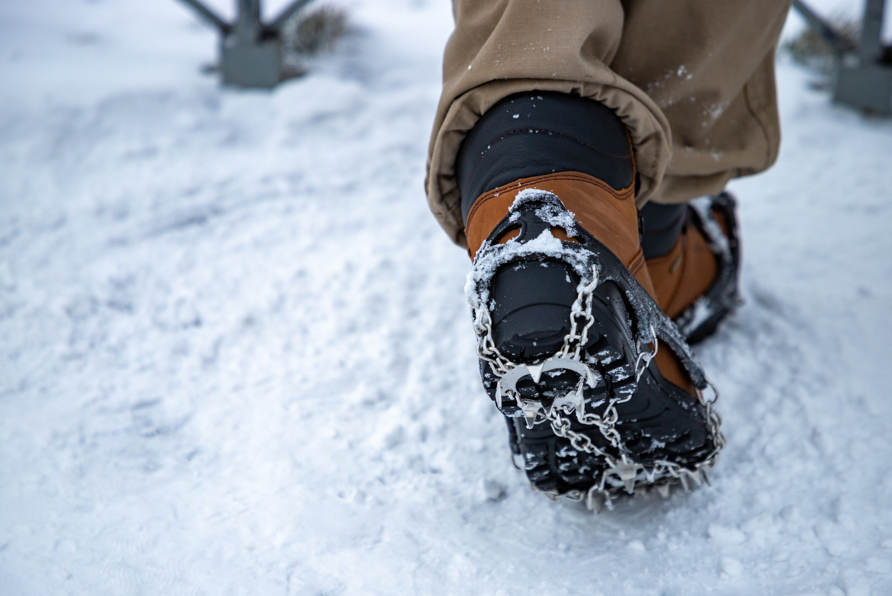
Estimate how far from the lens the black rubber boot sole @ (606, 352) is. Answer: 42 centimeters.
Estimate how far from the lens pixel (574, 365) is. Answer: 42 centimeters.
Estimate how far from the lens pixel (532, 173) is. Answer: 46 centimeters.
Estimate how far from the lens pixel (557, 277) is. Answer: 42 centimeters.
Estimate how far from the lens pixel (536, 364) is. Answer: 42 centimeters.
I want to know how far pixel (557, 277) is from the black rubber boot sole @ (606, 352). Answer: 5 centimeters.
